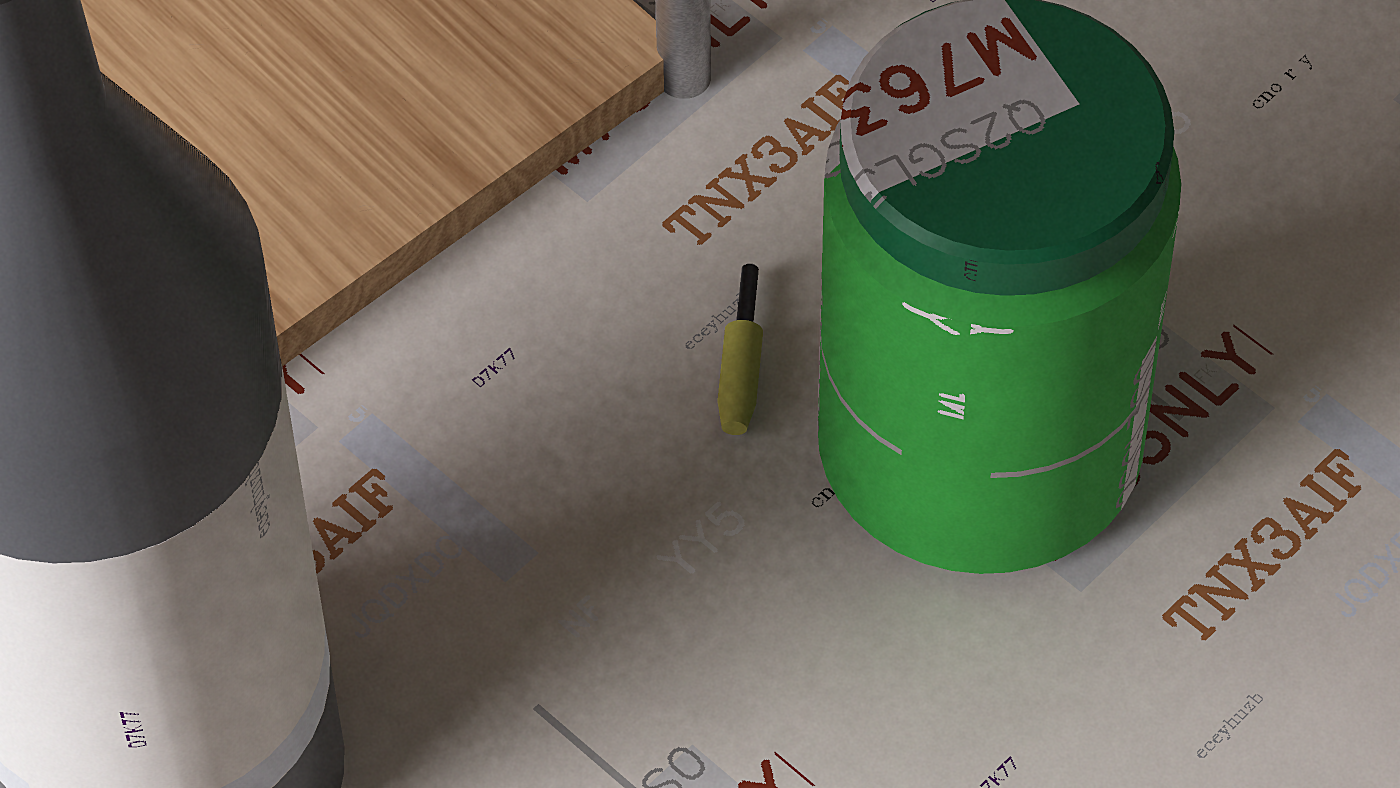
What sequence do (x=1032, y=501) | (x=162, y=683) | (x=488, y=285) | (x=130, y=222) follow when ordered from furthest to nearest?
(x=488, y=285)
(x=1032, y=501)
(x=162, y=683)
(x=130, y=222)

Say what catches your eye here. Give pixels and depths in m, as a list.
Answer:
- jar [994, 282]: 0.857 m

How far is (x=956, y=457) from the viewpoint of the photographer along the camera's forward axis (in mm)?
908

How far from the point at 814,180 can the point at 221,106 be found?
0.464 feet

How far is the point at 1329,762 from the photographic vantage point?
3.042 feet

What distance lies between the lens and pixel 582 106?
3.314 feet

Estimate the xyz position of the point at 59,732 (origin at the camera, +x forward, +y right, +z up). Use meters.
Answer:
(0.840, -0.126, -0.067)

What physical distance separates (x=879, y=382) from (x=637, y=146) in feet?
0.466

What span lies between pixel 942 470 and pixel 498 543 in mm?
108

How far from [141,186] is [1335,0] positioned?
0.398 metres

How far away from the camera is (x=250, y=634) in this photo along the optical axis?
0.831 meters

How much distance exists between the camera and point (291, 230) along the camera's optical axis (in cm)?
99.1

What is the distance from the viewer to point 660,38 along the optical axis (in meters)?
1.012

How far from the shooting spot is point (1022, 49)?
34.57 inches

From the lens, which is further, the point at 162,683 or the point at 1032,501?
the point at 1032,501

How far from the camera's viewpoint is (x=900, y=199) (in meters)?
0.858

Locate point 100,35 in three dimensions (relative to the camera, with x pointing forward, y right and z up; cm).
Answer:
(102.3, -14.3, 8.6)

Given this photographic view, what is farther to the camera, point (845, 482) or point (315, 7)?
point (315, 7)
